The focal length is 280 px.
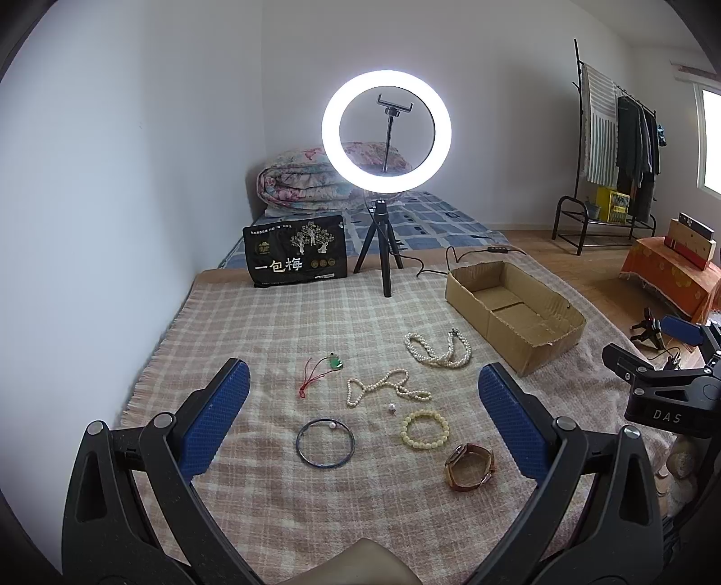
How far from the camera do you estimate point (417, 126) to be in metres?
1.550

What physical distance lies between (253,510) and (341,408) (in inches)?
7.11

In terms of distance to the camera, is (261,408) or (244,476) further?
(261,408)

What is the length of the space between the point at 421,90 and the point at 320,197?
874mm

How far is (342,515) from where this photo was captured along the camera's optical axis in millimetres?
213

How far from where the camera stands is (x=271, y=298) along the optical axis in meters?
0.588

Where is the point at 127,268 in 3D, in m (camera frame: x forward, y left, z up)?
(0.372, 0.425, 0.029)

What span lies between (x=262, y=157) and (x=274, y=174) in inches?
17.35

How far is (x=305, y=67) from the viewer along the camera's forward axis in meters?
1.286

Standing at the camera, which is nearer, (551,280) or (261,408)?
(261,408)

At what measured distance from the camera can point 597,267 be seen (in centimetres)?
137.6

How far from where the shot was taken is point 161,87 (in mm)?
389

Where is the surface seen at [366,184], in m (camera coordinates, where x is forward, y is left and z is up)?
(0.536, -0.010, 0.202)

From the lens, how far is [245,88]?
1.017 m

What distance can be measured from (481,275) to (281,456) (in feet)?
1.689

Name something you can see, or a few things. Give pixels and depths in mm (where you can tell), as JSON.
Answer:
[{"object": "blanket", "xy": [280, 333], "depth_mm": 481}, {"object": "pearl necklace", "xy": [441, 363]}]

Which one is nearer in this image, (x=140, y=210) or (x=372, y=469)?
(x=372, y=469)

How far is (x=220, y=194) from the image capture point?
0.848 m
